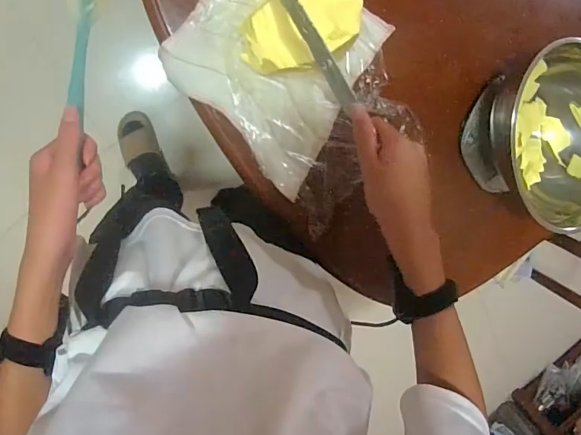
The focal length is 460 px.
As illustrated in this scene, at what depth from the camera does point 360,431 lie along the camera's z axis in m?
0.37

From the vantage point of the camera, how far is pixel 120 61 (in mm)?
1131

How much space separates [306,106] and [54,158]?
315mm

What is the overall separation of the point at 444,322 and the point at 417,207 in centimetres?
11.7

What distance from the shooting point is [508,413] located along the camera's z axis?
1728 mm

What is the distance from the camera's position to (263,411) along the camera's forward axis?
25.6 centimetres

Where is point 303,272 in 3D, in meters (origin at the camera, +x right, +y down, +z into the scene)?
(0.015, 0.062, 0.509)

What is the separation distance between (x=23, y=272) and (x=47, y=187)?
0.245ft

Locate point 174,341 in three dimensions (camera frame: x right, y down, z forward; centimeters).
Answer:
(-8.2, 8.8, 30.8)

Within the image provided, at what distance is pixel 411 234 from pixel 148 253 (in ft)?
0.86

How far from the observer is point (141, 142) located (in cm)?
116.0

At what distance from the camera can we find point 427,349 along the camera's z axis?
0.43 metres

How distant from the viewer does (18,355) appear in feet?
1.05

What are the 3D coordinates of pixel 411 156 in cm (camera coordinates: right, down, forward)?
(12.2, -6.2, 44.5)

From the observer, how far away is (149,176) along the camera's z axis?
3.845 feet

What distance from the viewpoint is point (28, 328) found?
324 mm

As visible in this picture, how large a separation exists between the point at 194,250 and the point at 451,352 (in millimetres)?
274
